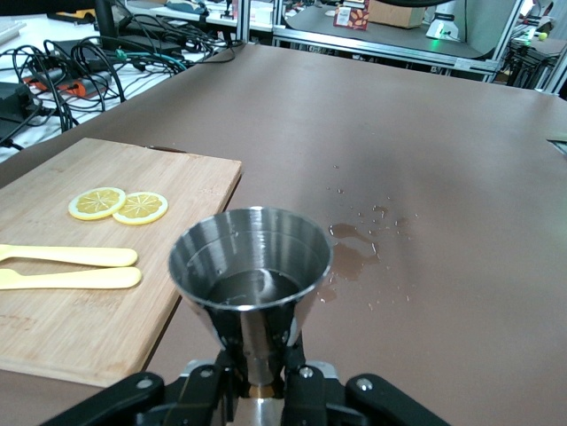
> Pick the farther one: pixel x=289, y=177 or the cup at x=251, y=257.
The more distant is pixel x=289, y=177.
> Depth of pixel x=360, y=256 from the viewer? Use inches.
Roughly 15.4 in from the viewpoint.
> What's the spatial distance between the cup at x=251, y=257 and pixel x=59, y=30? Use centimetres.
Somewhere around 145.4 cm.
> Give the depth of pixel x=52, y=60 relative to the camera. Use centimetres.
Roughly 71.0 cm.
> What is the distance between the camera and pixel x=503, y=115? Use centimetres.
95.2 cm.
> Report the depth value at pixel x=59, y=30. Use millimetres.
Depth: 1175 mm.
